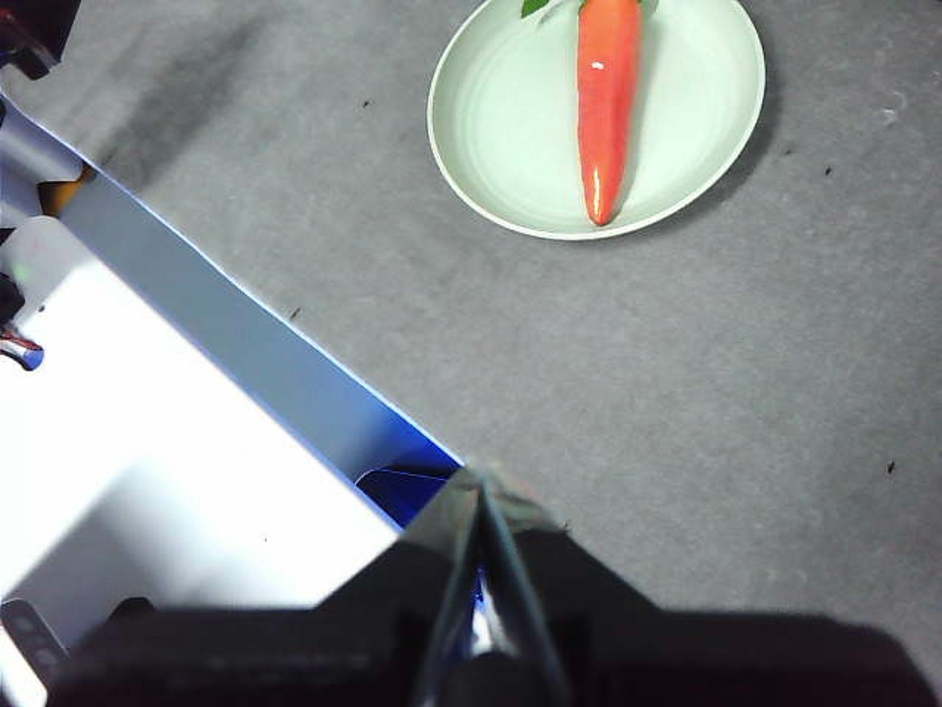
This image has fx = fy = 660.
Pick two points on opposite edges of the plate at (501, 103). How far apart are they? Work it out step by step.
Real size ≈ 19.3 cm
Edge pixels: (427, 120), (757, 120)
Size in pixels = 757 - 427 = 330 px
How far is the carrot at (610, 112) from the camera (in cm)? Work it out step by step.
Real size ≈ 3.2 cm
Edge pixels: (578, 111), (632, 114)
Size in pixels = √((632 - 578)² + (114 - 111)²) = 54 px
Distance = focal length × real size / size in pixels = 660 × 3.2 / 54 = 39.1 cm
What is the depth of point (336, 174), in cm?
45.3
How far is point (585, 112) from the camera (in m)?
0.386
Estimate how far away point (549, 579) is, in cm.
8.6
